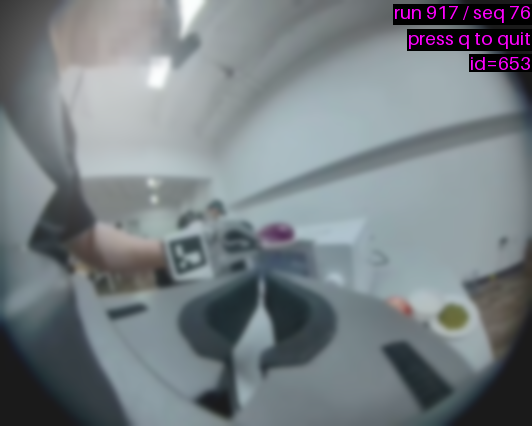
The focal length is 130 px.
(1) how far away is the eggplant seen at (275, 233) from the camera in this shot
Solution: Approximately 28 centimetres.
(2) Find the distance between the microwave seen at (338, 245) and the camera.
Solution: Approximately 20 centimetres.
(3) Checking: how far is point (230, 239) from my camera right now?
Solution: Approximately 26 centimetres.
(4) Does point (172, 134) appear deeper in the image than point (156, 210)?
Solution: No.
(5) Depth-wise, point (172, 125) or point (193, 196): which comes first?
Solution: Point (172, 125).
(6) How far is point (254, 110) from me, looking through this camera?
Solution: Approximately 173 centimetres.
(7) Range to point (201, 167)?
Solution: Approximately 241 centimetres.
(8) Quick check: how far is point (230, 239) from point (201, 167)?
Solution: Approximately 266 centimetres.
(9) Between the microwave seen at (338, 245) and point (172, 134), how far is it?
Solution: Approximately 313 centimetres.
